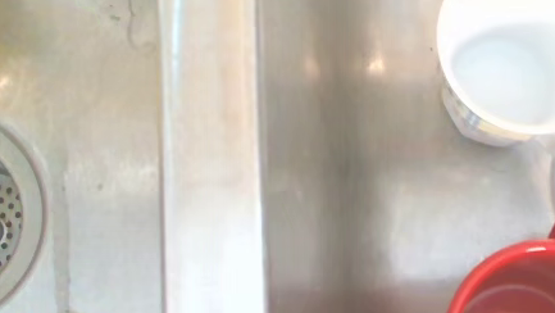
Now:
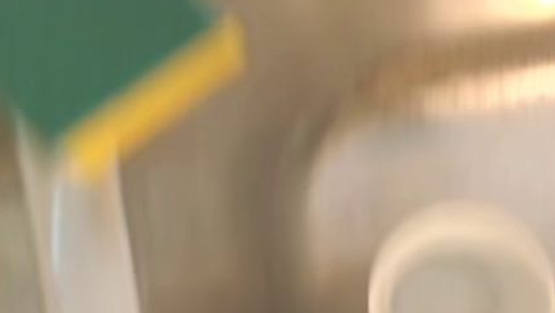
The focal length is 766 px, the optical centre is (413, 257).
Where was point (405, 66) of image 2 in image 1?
out of view
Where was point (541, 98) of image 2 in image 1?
out of view
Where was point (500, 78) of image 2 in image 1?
out of view
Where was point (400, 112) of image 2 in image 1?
out of view
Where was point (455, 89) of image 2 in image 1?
out of view
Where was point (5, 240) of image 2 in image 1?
out of view
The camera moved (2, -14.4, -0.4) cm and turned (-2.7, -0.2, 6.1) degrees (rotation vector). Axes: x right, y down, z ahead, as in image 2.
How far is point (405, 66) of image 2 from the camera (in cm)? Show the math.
Same point in image 1: out of view, so can't triangulate
Depth ≈ 41.7 cm
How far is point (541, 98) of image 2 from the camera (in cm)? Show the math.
Same point in image 1: out of view, so can't triangulate
Depth ≈ 41.7 cm
